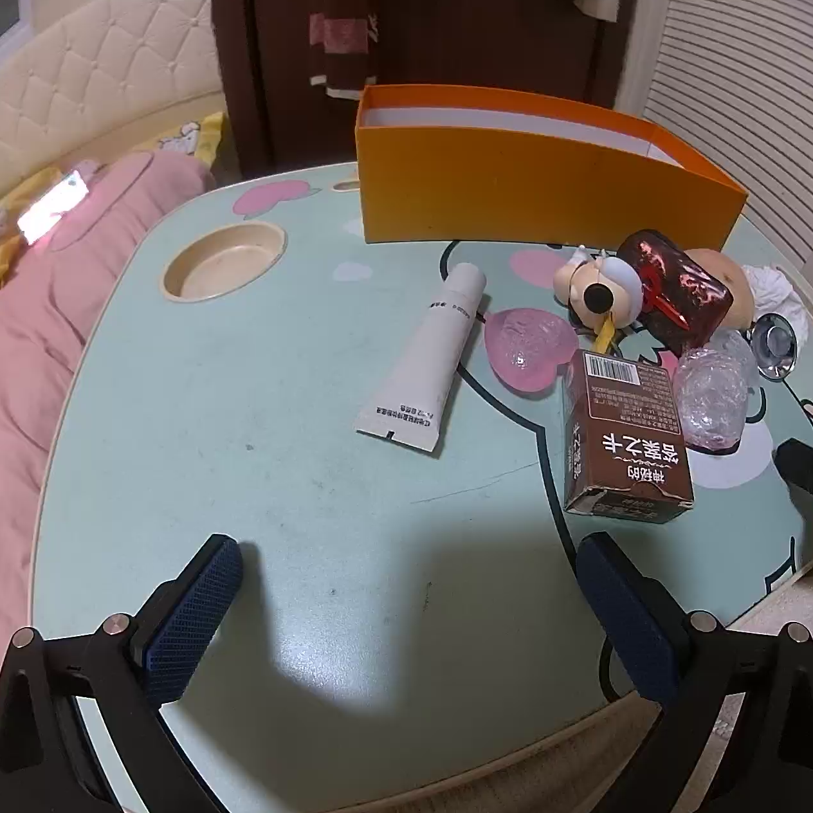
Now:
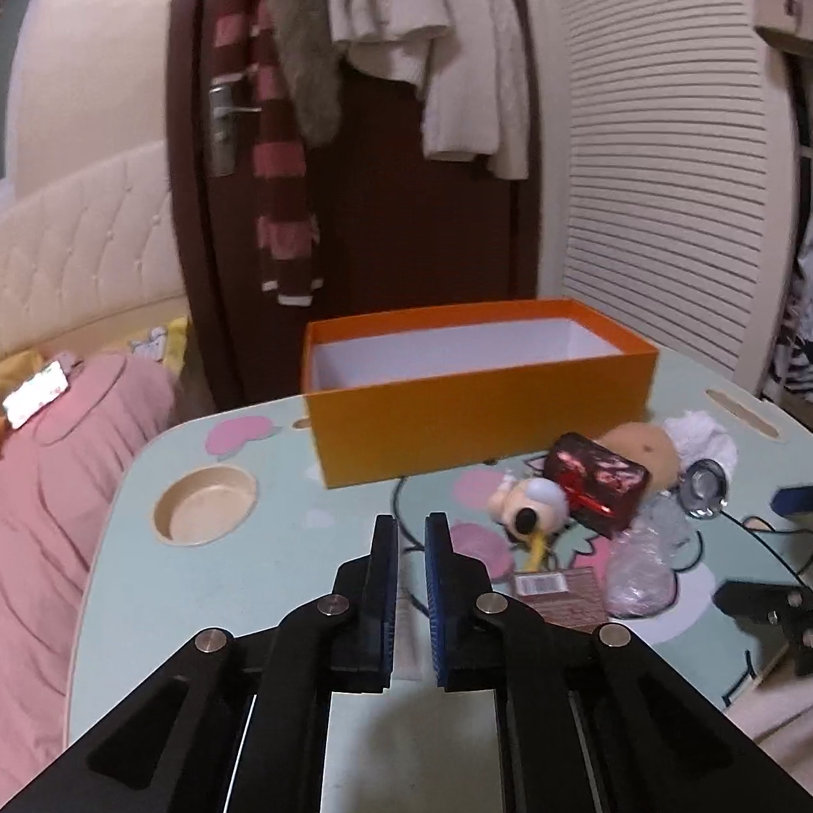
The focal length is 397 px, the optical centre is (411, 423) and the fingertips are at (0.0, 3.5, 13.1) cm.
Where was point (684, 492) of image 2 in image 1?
[753, 342]
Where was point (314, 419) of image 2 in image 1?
[362, 159]
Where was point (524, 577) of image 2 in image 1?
[595, 357]
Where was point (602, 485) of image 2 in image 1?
[684, 289]
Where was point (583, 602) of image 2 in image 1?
[655, 404]
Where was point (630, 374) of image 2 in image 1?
[715, 202]
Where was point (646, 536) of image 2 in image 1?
[728, 356]
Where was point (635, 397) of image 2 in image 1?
[714, 231]
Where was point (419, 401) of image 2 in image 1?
[489, 150]
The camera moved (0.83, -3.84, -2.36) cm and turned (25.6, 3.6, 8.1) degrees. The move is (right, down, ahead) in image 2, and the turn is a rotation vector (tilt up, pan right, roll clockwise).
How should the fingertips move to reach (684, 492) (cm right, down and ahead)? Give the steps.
Match in image 1: (753, 342)
Lens distortion: too large to triangulate
Estimated depth ≈ 19.7 cm
Right of the camera ≈ 16.5 cm
Down from the camera ≈ 4.2 cm
From the fingertips = (right, down, depth) - fingertips = (16.5, 4.2, 19.7) - (0.0, 3.5, 13.1) = (16.5, 0.7, 6.6) cm
If I closed now, would that point be between the fingertips? no
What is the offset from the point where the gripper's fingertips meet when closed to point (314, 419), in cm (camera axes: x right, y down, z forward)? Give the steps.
Match in image 1: (362, 159)
Lens distortion: too large to triangulate
Estimated depth ≈ 21.2 cm
Right of the camera = (x - centre x) · depth / focal length = (314 - 411) · 21.2 / 397 = -5.2 cm
Down from the camera = (y - centre y) · depth / focal length = (419 - 423) · 21.2 / 397 = -0.2 cm
From the fingertips = (right, down, depth) - fingertips = (-5.2, -0.2, 21.2) - (0.0, 3.5, 13.1) = (-5.2, -3.7, 8.1) cm
If I closed now, would that point be between the fingertips? no
